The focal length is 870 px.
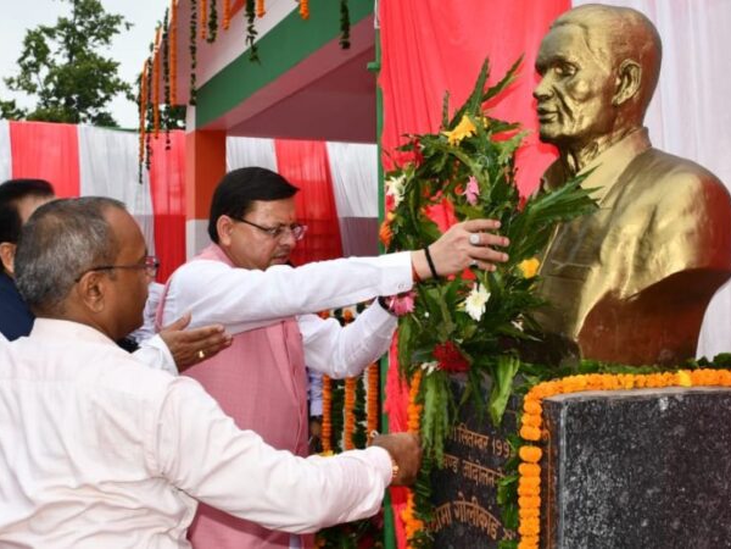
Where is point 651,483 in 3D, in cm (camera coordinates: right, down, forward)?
(54, 39, 163)

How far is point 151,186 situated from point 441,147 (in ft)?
31.9

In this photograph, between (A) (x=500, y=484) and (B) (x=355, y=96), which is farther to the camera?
(B) (x=355, y=96)

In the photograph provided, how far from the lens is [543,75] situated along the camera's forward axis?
2.04 meters

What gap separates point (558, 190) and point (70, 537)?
1.14 metres

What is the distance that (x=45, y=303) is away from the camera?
146 centimetres

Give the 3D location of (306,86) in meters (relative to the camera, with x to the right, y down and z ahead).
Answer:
(-0.50, -1.58, 7.29)

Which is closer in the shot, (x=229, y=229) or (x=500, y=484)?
(x=500, y=484)

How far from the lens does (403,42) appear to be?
3990mm

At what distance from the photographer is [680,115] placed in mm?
2837

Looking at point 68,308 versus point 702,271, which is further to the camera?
point 702,271

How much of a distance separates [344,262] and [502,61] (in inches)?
63.5

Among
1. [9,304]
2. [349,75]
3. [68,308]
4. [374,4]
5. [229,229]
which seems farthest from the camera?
[349,75]

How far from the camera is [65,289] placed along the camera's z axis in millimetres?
1454

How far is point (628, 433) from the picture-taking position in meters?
1.62

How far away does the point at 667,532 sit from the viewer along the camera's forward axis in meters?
1.64

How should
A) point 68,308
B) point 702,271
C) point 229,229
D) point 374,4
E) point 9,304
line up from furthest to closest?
point 374,4, point 229,229, point 9,304, point 702,271, point 68,308

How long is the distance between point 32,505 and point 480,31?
8.98ft

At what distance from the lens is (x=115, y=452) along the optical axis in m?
1.35

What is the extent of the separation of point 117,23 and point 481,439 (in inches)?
1020

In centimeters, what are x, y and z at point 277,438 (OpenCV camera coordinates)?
(-25, 46, 244)

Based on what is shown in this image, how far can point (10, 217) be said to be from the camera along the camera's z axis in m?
2.21

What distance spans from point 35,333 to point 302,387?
1182 mm
